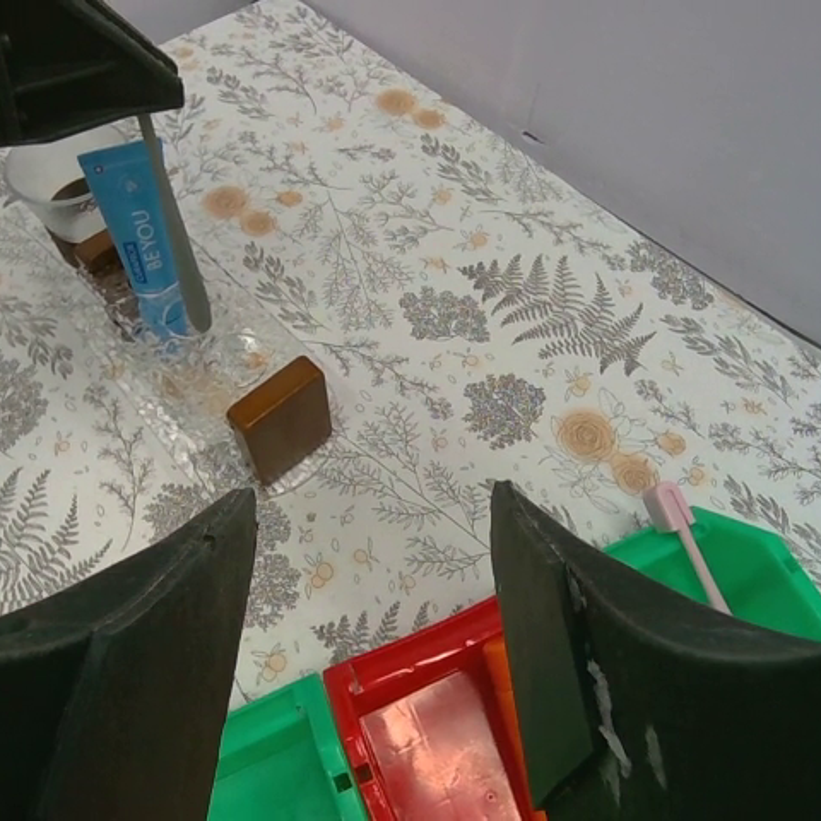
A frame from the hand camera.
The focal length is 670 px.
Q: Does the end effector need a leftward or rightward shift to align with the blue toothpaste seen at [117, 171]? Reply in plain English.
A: With respect to the fingers, the blue toothpaste seen at [117, 171] is located on the left.
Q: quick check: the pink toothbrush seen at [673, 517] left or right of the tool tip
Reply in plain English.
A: To reach the pink toothbrush seen at [673, 517], the hand has to go right.
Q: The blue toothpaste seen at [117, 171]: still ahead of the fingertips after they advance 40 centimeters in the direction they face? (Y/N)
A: N
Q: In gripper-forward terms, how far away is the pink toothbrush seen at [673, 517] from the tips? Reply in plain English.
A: The pink toothbrush seen at [673, 517] lies ahead of the gripper tips, along the gripper axis, by 4.6 inches.
